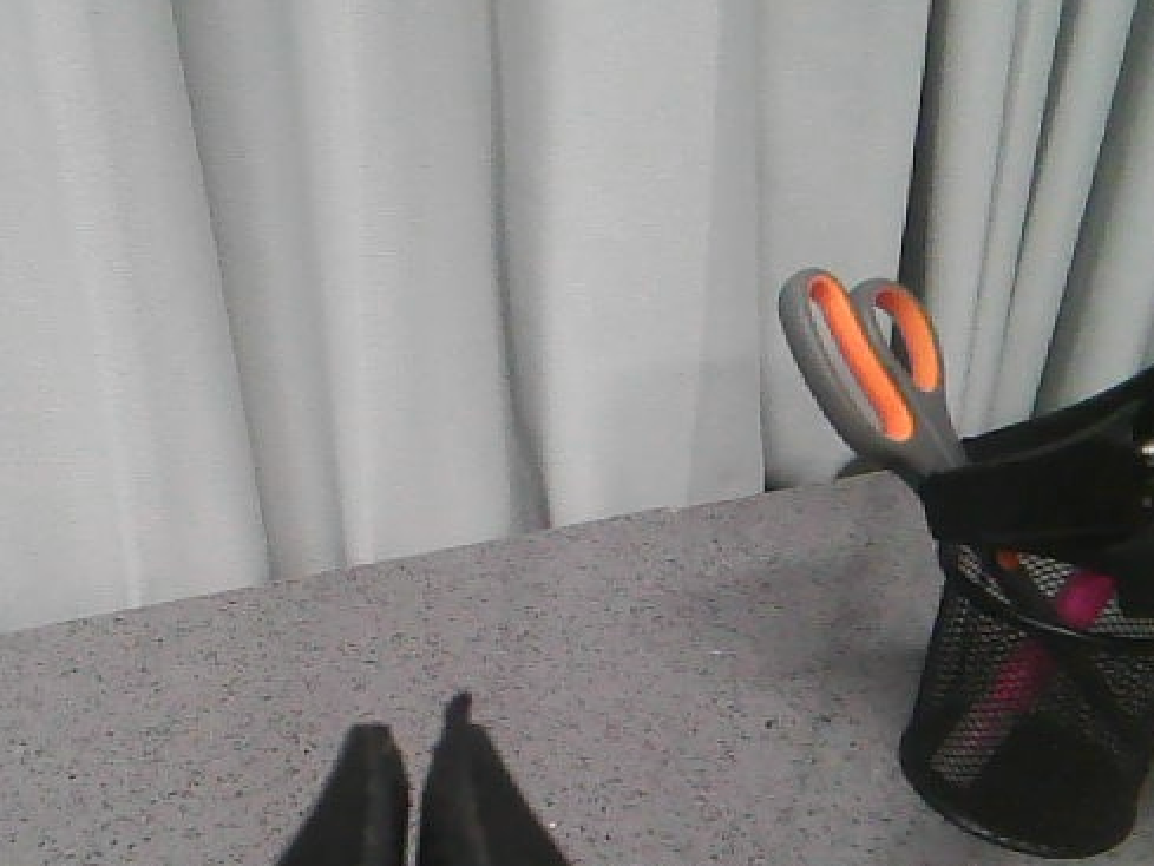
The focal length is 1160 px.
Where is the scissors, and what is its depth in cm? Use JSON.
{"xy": [883, 404], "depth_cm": 37.5}
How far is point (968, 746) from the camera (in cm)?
42.1
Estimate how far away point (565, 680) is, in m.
0.51
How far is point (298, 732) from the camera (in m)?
0.48
